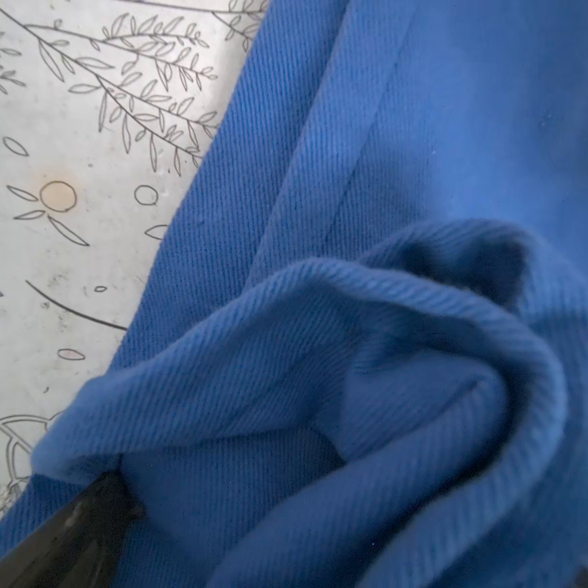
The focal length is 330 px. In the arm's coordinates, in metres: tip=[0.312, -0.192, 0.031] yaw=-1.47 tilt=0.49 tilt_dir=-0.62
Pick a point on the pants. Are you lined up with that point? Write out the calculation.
Pants: pixel (465, 127)
Going straight down, the gripper lands at: (257, 442)
Offset right in the image ≈ 0.063 m
Offset up in the image ≈ 0.099 m
Image right, in the arm's axes = (cos(yaw), sin(yaw)) = (cos(-1.47), sin(-1.47)) = (0.101, -0.995)
Image up, in the arm's axes = (-sin(yaw), cos(yaw)) = (0.995, 0.101)
Move = offset right * image right + offset up * image up = 0.063 * (0.101, -0.995) + 0.099 * (0.995, 0.101) = (0.105, -0.053) m
Target = tip + move = (0.312, -0.192) + (0.105, -0.053) = (0.417, -0.245) m
Distance to move = sqrt(0.105^2 + (-0.053)^2) = 0.118 m
Lined up (within 0.02 m)? 0.118 >= 0.02, so no
